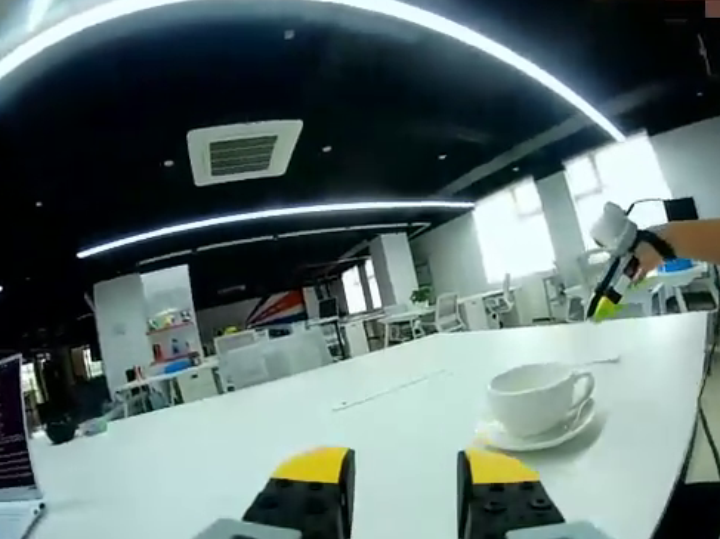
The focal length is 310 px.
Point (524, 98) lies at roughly 267 cm from the camera.
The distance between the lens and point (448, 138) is 341 cm.
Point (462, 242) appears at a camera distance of 558 cm.
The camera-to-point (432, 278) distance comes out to 598 cm.
